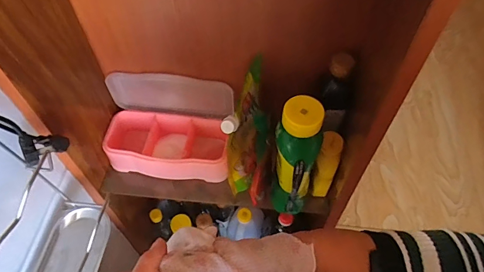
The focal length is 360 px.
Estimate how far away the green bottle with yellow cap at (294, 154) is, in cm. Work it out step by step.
Edge pixels: (301, 94), (293, 214)
Real span ≈ 18.4 cm
Apparent span = √((301 - 293)² + (214 - 94)²) = 120 px
Depth = focal length · real span / apparent span = 360 · 18.4 / 120 = 55.2 cm
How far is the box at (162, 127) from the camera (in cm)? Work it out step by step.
Edge pixels: (108, 126), (237, 126)
Real span ≈ 23.6 cm
Apparent span = 237 - 108 = 129 px
Depth = focal length · real span / apparent span = 360 · 23.6 / 129 = 65.9 cm
